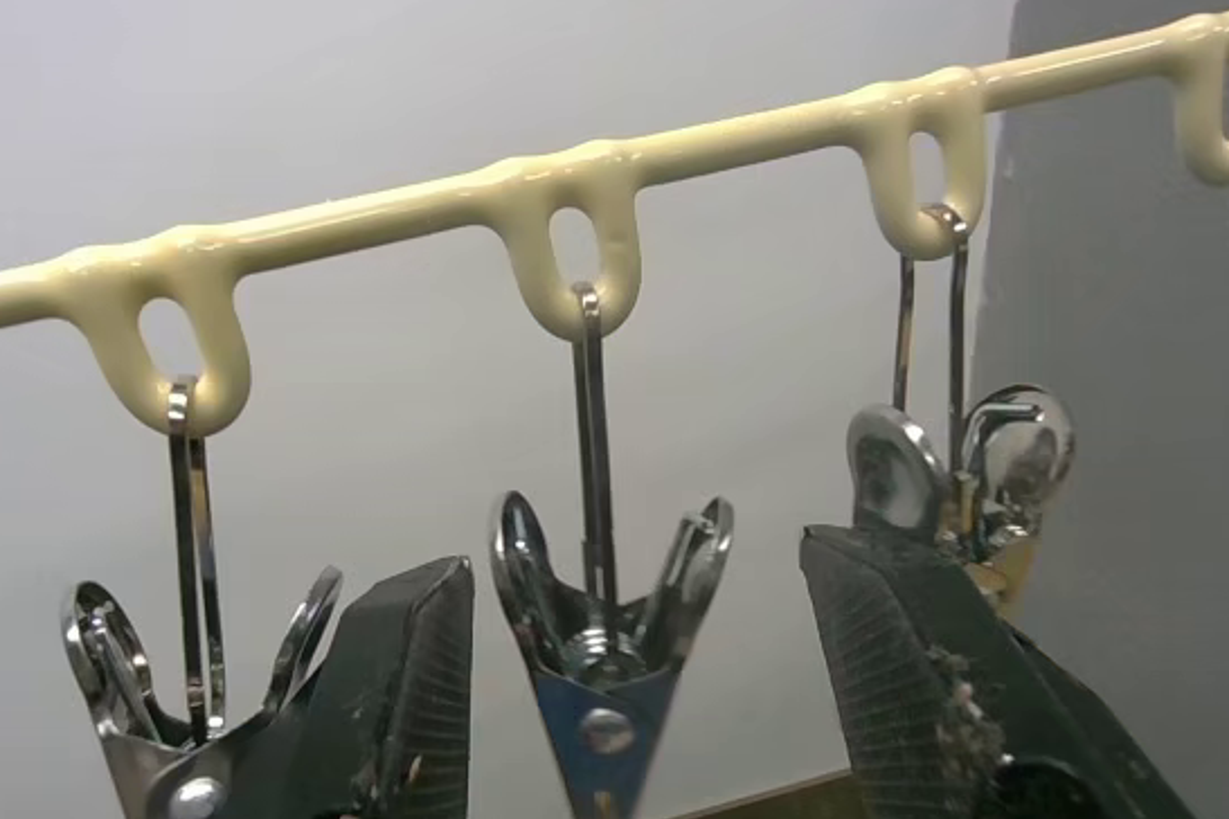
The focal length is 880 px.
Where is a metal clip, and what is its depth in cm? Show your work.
Pixel: (606, 660)
Endpoints: (493, 572), (696, 632)
Size in pixels = √((696 − 493)² + (632 − 572)²) = 212 px
Physical size ≈ 3.2 cm
Distance = focal length × physical size ÷ size in pixels = 880 × 3.2 ÷ 212 = 13.3 cm
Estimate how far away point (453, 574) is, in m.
0.102
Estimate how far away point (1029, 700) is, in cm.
6.7
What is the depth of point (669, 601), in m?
0.126
